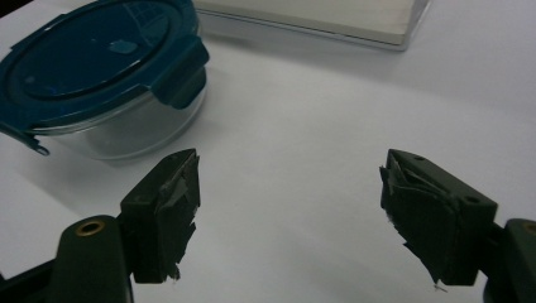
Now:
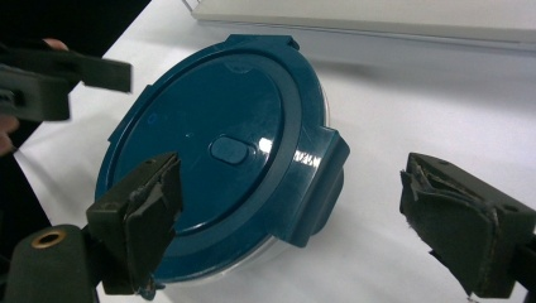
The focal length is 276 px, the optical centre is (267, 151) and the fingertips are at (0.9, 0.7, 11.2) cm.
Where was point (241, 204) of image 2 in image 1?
[123, 76]
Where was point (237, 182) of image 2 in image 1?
[123, 63]
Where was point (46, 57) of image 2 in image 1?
out of view
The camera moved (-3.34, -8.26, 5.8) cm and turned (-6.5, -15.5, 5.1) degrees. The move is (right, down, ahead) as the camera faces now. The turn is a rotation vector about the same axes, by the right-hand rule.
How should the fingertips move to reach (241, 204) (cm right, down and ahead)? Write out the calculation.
Match in image 1: (123, 76)
Lens distortion: small
With the camera's turn undone = (123, 76) rotated by (6.5, 15.5, -5.1) degrees = (198, 60)
Parallax in y = 60 − 204 = -144 px
Pixels from centre = 60 − 151 = -91 px
Depth = (focal length × move down − pixels from centre × move ahead) ÷ parallax = (276 × (-8.26) − (-91) × 5.8) ÷ (-144) = (-2279.76 − (-527.8)) ÷ (-144) = -1751.96 ÷ (-144) = 12.2 cm
Right of the camera = (x − centre x) × depth ÷ focal length = (241 − 267) × 12.2 ÷ 276 = -1.1 cm
Down from the camera = (y − centre y) × depth ÷ focal length = (204 − 151) × 12.2 ÷ 276 = 2.3 cm
Offset = (right, down, depth) − fingertips = (-1.1, 2.3, 12.2) − (0.9, 0.7, 11.2) = (-2.0, 1.6, 1.0) cm
Between the fingers? no
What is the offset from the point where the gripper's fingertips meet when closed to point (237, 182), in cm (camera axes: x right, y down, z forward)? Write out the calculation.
Match in image 1: (123, 63)
Lens distortion: small
With the camera's turn undone = (123, 63) rotated by (6.5, 15.5, -5.1) degrees = (197, 47)
Parallax in y = 47 − 182 = -135 px
Pixels from centre = 47 − 151 = -104 px
Depth = (focal length × move down − pixels from centre × move ahead) ÷ parallax = (276 × (-8.26) − (-104) × 5.8) ÷ (-135) = (-2279.76 − (-603.2)) ÷ (-135) = -1676.56 ÷ (-135) = 12.4 cm
Right of the camera = (x − centre x) × depth ÷ focal length = (237 − 267) × 12.4 ÷ 276 = -1.3 cm
Down from the camera = (y − centre y) × depth ÷ focal length = (182 − 151) × 12.4 ÷ 276 = 1.4 cm
Offset = (right, down, depth) − fingertips = (-1.3, 1.4, 12.4) − (0.9, 0.7, 11.2) = (-2.2, 0.7, 1.2) cm
Between the fingers? maybe
